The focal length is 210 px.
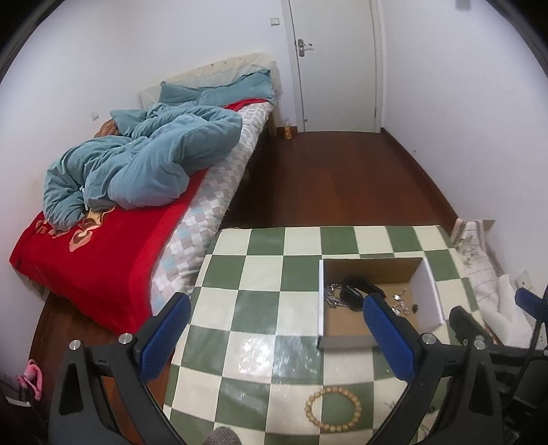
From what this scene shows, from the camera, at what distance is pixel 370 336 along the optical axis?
0.222m

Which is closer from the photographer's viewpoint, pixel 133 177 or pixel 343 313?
pixel 343 313

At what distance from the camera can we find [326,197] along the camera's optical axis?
1268 millimetres

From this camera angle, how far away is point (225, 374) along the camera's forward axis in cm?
26.2

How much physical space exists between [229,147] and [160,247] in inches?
15.64

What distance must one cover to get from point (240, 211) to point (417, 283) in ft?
3.608

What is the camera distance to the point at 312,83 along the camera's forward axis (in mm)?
1699

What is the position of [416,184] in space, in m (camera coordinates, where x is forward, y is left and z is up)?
(1.282, -1.047, 0.357)

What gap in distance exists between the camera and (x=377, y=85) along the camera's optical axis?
158.3 centimetres

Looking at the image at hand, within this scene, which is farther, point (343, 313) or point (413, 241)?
point (413, 241)

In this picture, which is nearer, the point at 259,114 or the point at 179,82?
the point at 259,114

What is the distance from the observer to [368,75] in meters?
1.531

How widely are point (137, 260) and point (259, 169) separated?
1358 millimetres

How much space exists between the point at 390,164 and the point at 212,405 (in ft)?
6.074

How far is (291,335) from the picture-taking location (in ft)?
0.987

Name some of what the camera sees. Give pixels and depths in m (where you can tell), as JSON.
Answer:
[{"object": "wooden bead bracelet", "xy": [332, 409]}, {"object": "open cardboard box", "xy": [425, 291], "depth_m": 0.264}, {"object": "bed", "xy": [113, 240], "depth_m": 0.435}]

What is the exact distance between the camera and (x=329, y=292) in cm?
33.8

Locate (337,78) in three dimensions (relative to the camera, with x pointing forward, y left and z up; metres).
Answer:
(1.617, -0.614, 1.538)
